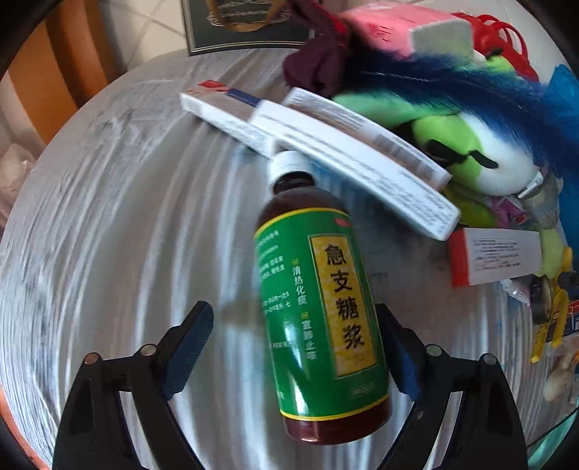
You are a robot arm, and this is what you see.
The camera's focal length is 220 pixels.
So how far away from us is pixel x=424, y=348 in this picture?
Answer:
The depth is 2.6 inches.
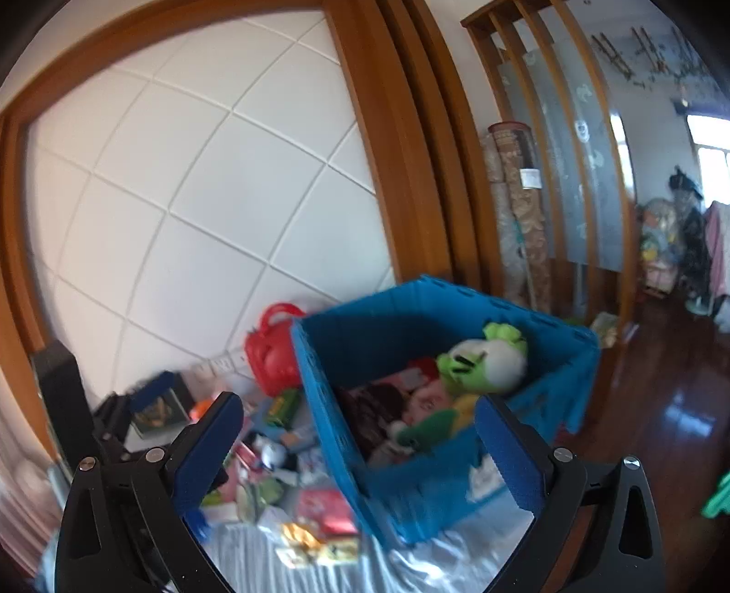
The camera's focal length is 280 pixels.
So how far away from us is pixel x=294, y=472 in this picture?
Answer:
The depth is 21.8 inches.
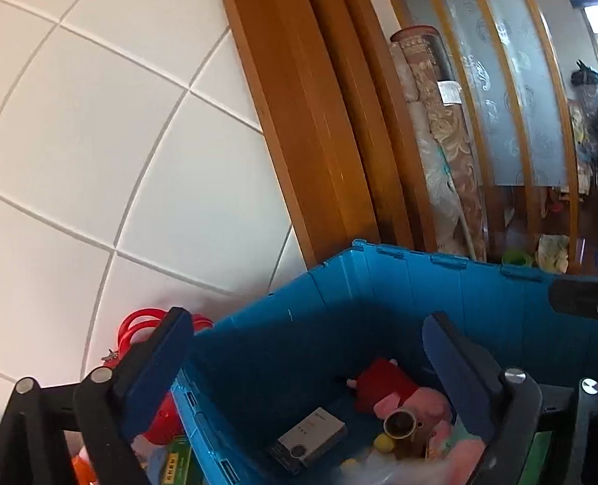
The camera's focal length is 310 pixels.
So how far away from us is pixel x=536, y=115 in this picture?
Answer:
The depth is 31.6 inches.
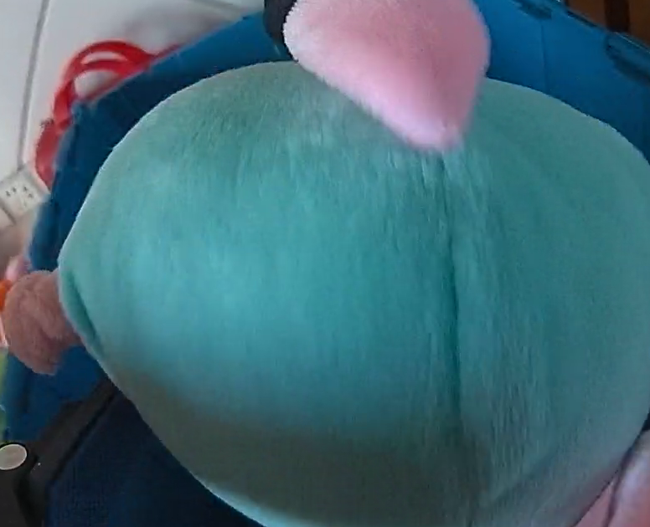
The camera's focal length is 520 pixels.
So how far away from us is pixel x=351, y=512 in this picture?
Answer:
The depth is 3.1 inches.
